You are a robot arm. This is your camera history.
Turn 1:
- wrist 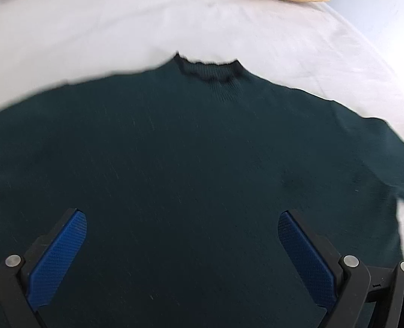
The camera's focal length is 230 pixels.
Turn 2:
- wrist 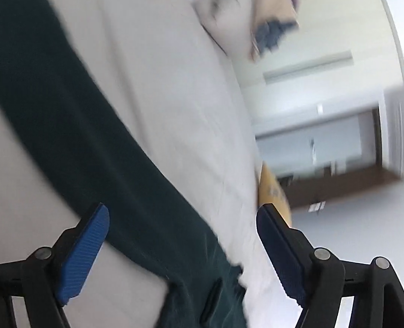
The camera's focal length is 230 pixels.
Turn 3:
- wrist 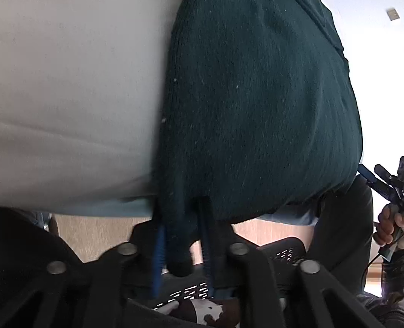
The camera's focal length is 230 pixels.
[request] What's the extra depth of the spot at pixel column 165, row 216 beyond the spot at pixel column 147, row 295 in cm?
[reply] 3.4
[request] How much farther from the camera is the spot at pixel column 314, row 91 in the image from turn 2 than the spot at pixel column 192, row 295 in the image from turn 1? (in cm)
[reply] 198.2
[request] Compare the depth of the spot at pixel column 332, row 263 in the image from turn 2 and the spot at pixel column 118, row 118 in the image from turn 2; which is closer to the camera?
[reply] spot at pixel column 332, row 263 in the image from turn 2
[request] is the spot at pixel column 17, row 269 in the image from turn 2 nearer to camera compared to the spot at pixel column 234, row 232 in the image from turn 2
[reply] yep
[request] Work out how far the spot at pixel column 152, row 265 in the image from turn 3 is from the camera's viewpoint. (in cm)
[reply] 7.3
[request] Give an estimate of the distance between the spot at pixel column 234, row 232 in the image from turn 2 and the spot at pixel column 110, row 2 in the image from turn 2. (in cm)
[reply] 64.0
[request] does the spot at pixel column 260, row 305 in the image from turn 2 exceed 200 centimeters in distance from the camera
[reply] nope
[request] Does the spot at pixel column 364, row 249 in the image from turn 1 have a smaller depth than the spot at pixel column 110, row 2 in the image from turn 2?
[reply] yep
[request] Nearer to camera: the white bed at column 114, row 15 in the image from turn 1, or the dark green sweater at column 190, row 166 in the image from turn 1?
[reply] dark green sweater
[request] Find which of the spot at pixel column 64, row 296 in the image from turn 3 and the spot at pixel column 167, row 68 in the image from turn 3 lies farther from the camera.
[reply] spot at pixel column 167, row 68 in the image from turn 3
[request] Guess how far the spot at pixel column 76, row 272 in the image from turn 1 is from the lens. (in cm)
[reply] 19.8
